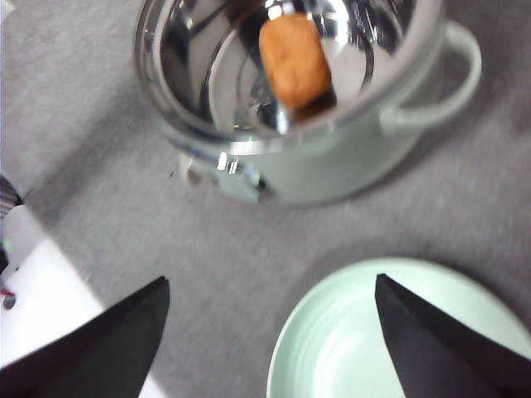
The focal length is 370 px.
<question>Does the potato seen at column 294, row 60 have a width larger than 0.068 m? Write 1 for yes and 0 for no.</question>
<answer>0</answer>
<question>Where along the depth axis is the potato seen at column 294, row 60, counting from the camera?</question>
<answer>30.0 cm</answer>
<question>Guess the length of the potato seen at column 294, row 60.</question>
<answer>7.7 cm</answer>
